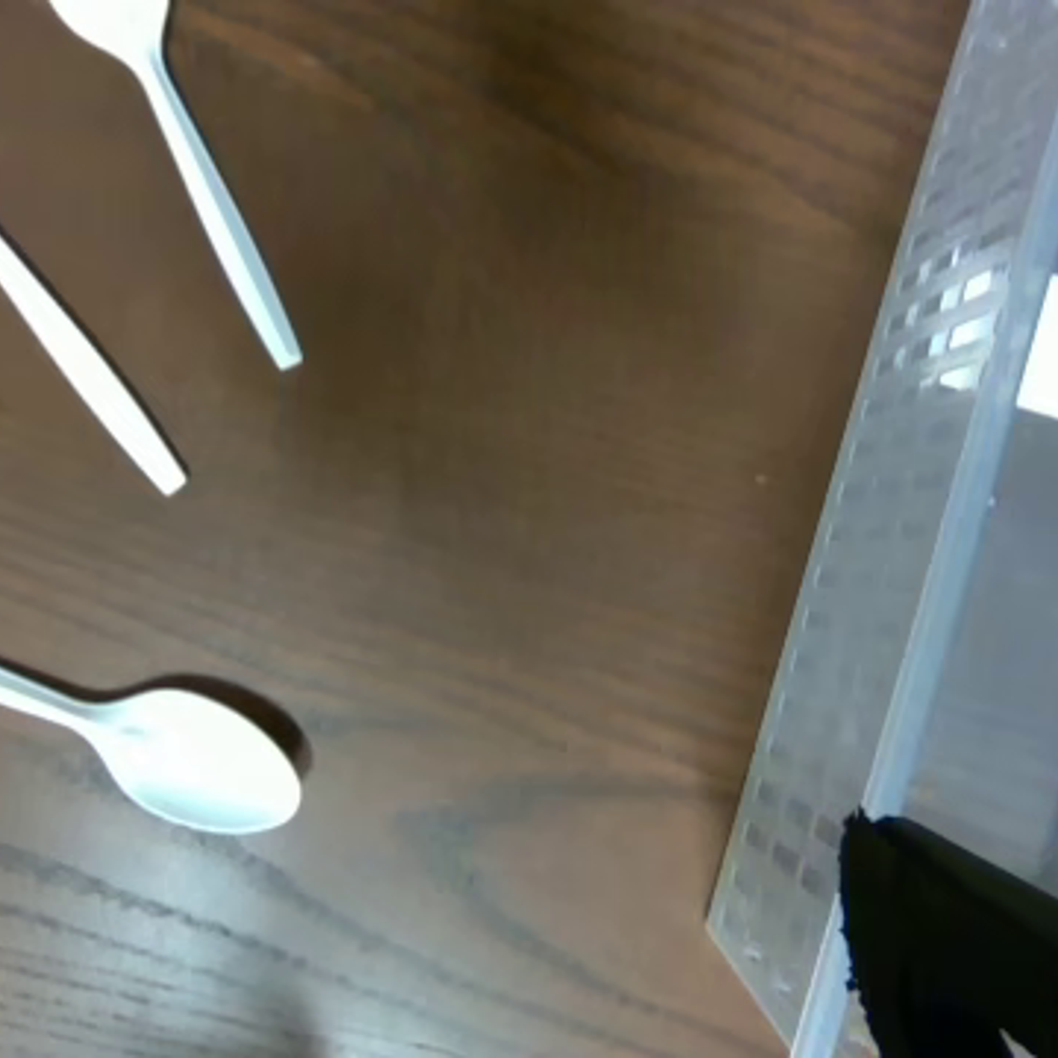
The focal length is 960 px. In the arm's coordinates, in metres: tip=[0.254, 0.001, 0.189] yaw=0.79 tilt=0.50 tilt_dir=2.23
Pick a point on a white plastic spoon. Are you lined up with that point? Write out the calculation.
White plastic spoon: at (133, 48)
Going straight down, the gripper lands at: (338, 663)
Offset right in the picture ≈ -0.063 m
Offset up in the picture ≈ 0.186 m
Picture right, in the arm's axes = (cos(yaw), sin(yaw)) = (cos(0.79), sin(0.79)) = (0.704, 0.710)
Picture up, in the arm's axes = (-sin(yaw), cos(yaw)) = (-0.710, 0.704)
Move = offset right × picture right + offset up × picture up = -0.063 × (0.704, 0.710) + 0.186 × (-0.710, 0.704) = (-0.176, 0.086) m
New position = tip + move = (0.254, 0.001) + (-0.176, 0.086) = (0.078, 0.087) m
Distance to move = √((-0.176)² + 0.086²) = 0.196 m
Lined up (within 0.02 m)? 0.196 ≥ 0.02, so no
